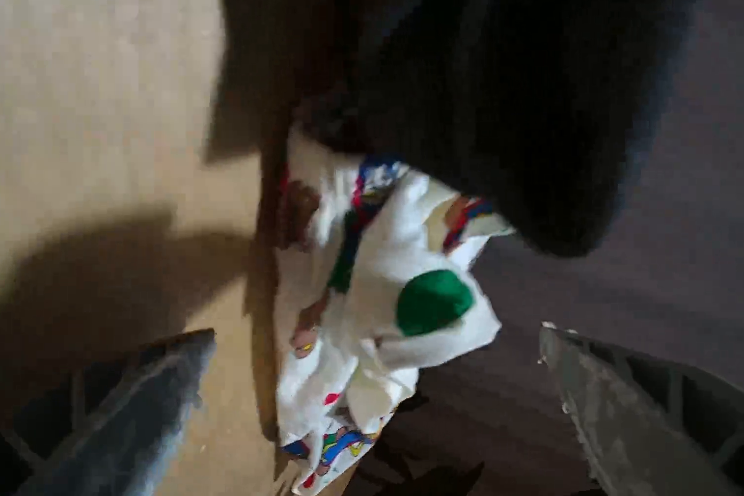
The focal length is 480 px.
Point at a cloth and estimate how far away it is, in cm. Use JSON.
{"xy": [378, 295], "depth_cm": 13.1}
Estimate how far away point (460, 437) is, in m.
1.329
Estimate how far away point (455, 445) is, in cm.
135.3
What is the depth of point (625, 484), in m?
0.079
